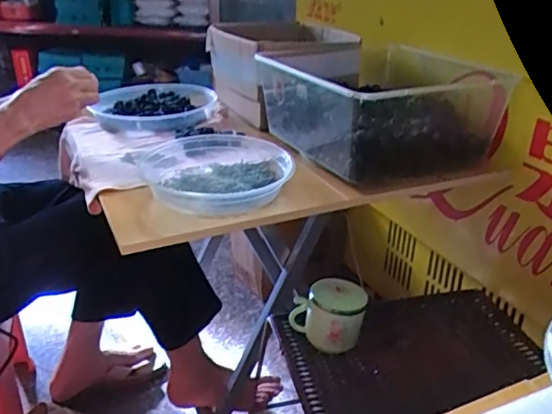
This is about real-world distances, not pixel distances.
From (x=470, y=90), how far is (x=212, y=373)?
72.8 cm

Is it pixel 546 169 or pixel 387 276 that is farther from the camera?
pixel 387 276

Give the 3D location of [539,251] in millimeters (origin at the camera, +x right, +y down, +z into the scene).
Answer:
(419, 71, 863)

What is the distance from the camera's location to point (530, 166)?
2.820ft

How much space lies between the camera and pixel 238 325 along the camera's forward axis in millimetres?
1477

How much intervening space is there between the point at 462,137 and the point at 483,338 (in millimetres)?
332

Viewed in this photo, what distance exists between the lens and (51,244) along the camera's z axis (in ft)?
2.847

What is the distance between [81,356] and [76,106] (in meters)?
0.598

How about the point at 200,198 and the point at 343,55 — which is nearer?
the point at 200,198

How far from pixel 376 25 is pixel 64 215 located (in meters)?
0.767

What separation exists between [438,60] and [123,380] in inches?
38.26

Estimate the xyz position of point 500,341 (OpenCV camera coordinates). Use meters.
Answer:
(0.373, 0.222, 0.901)

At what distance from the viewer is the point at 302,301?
2.717 feet

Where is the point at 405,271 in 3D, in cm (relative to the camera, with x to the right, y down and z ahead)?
(32.9, 16.3, 137.6)

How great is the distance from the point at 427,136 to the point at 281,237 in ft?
1.067

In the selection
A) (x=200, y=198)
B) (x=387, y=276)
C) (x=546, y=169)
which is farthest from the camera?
(x=387, y=276)

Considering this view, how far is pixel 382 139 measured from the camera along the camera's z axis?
30.68 inches

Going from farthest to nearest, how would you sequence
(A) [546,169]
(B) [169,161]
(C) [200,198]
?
(B) [169,161] > (A) [546,169] > (C) [200,198]

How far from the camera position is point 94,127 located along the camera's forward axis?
124.8cm

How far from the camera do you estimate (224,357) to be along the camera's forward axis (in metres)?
1.340

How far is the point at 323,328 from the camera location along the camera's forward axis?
2.648 ft

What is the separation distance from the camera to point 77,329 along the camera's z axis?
1.178 m
